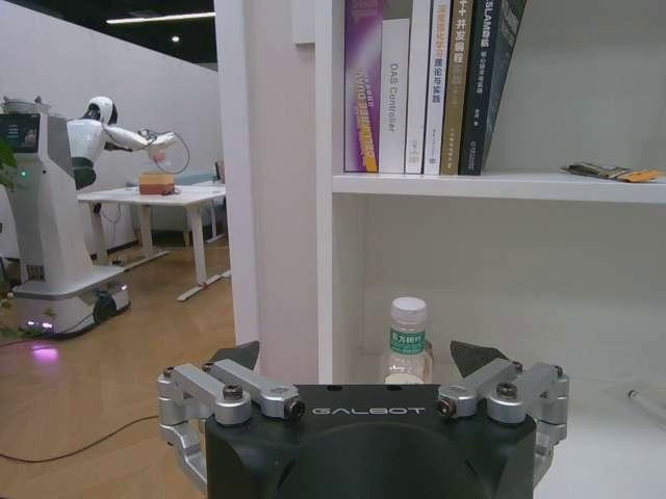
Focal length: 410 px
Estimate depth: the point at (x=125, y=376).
202.2 cm
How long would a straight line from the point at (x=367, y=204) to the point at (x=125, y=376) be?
186.0 cm
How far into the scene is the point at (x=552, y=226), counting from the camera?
63.5 cm
